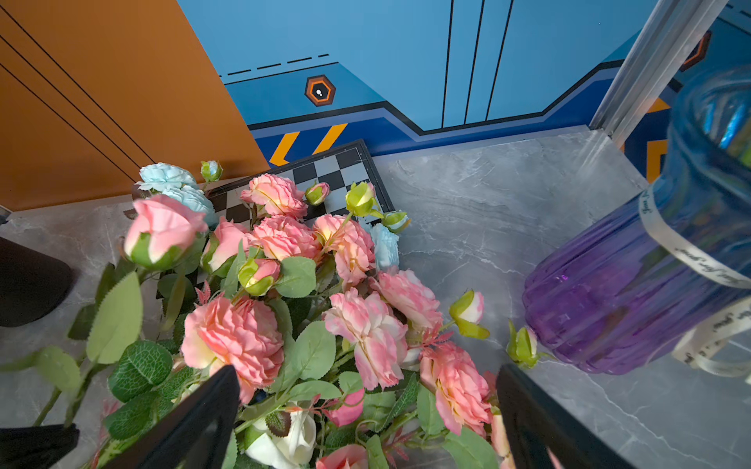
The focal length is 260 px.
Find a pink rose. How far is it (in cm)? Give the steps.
Location: (233, 336)
Endpoints: (192, 312), (278, 370)
Size in pixels = sqrt((278 - 192)^2 + (370 - 312)^2) = 104 px
Real size ≈ 7.3 cm
Depth = focal length * real size / size in pixels = 260 * 7.3 / 104 = 18.2 cm
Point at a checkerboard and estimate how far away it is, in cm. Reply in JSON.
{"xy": [340, 167], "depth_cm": 40.5}
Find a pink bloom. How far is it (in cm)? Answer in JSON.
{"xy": [361, 319], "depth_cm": 19.0}
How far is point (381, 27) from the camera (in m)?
0.34
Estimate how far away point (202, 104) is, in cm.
40.5
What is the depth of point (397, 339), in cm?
19.1
